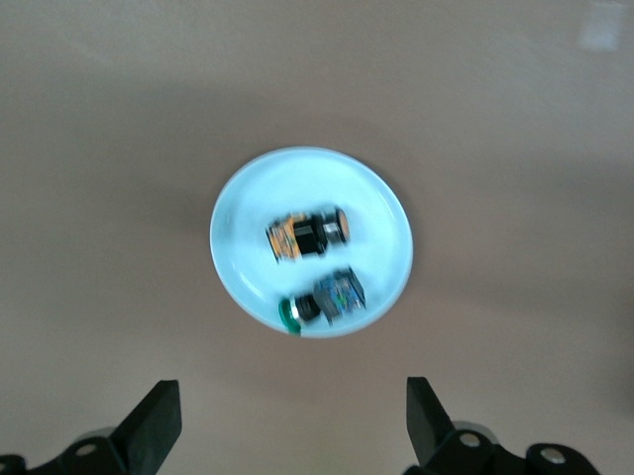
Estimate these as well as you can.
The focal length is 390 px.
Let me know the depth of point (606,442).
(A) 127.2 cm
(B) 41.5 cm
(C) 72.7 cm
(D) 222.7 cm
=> (B) 41.5 cm
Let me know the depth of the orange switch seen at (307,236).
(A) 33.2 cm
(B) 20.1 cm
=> (A) 33.2 cm
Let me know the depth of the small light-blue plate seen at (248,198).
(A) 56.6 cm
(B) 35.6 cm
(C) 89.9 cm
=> (B) 35.6 cm
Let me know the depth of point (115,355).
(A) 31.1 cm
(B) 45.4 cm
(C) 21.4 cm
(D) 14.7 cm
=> (B) 45.4 cm
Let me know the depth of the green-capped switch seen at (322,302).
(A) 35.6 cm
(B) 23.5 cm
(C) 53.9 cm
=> (A) 35.6 cm
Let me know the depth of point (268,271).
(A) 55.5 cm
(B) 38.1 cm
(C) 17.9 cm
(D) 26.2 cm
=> (B) 38.1 cm
